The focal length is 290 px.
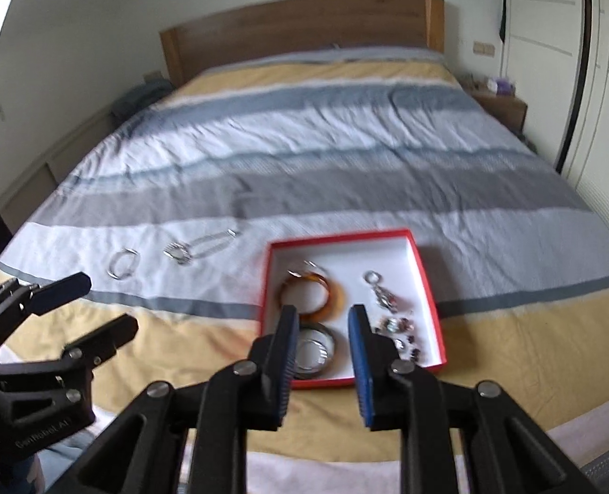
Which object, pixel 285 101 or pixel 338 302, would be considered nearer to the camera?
pixel 338 302

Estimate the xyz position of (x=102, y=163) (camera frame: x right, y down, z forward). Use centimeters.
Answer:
(-79.1, -31.3, 88.7)

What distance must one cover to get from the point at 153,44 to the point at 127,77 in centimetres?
35.5

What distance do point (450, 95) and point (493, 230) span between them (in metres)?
0.865

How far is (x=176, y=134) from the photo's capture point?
940mm

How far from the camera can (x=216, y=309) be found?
15.09 inches

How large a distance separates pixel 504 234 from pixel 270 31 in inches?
68.51

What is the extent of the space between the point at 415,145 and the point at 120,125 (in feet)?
6.474

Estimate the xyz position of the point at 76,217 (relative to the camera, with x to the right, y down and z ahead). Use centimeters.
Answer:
(-65.7, -7.8, 63.3)

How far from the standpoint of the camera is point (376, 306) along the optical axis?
36.0 cm

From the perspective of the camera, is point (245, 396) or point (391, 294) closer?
point (245, 396)

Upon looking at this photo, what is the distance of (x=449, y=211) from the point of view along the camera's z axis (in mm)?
461

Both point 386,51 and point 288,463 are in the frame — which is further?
point 386,51

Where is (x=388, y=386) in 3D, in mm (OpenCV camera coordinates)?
(24, 41, 75)

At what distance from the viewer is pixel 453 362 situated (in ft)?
0.933

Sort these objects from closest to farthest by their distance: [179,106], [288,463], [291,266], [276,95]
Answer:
[288,463] → [291,266] → [276,95] → [179,106]

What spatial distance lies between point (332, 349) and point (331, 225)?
21.4 centimetres

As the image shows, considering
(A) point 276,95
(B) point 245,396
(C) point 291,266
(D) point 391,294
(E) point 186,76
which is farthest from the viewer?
(E) point 186,76

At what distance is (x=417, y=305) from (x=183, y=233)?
41.8cm

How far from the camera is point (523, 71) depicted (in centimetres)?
113.5

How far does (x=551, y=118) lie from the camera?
3.307 feet

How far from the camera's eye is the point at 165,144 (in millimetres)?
884

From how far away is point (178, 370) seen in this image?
317mm
